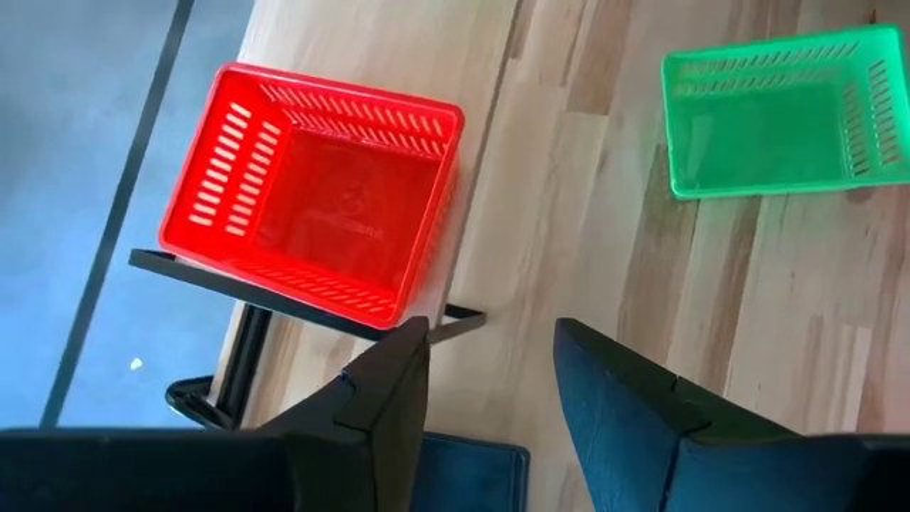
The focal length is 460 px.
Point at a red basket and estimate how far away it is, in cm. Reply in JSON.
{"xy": [314, 192], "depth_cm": 30.0}
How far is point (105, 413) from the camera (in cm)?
155.7
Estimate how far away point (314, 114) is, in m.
0.286
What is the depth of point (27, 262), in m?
1.743
